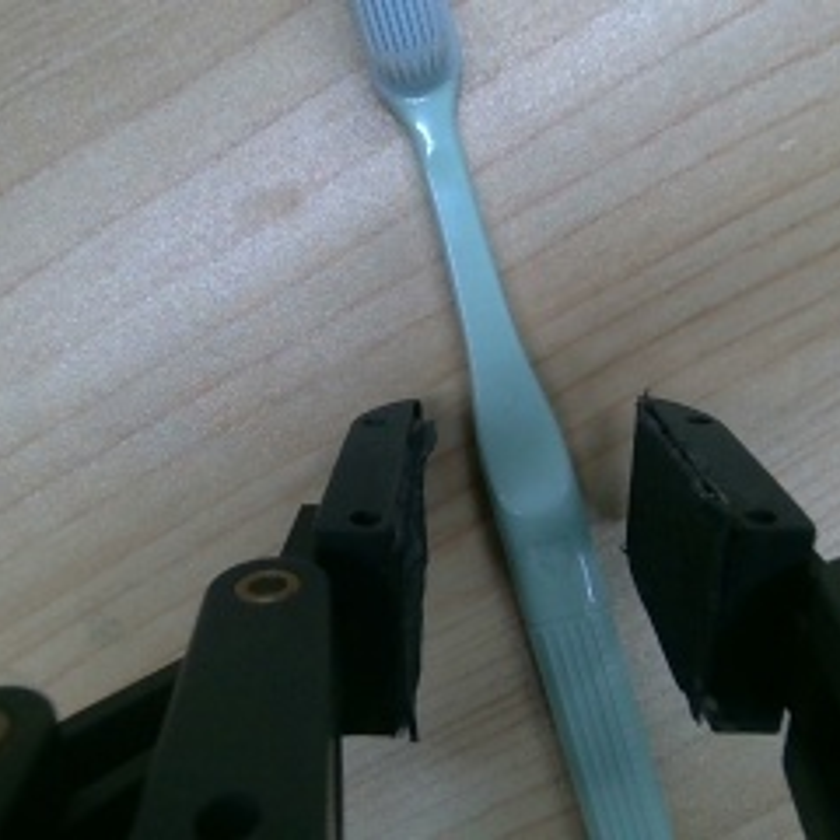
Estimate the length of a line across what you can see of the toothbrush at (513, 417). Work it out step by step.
True size ≈ 1.0 cm
Edges: (477, 427), (548, 408)
Size in the image = √((548 − 477)² + (427 − 408)²) = 73 px
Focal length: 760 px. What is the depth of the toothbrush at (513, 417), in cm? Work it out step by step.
Distance = focal length × true size ÷ size in the image = 760 × 1.0 ÷ 73 = 10.4 cm
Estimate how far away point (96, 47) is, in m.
0.103
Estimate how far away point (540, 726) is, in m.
0.120
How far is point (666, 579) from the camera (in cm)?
8.4
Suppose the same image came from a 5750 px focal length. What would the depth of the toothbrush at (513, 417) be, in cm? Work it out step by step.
Distance = focal length × true size ÷ size in the image = 5750 × 1.0 ÷ 73 = 78.8 cm
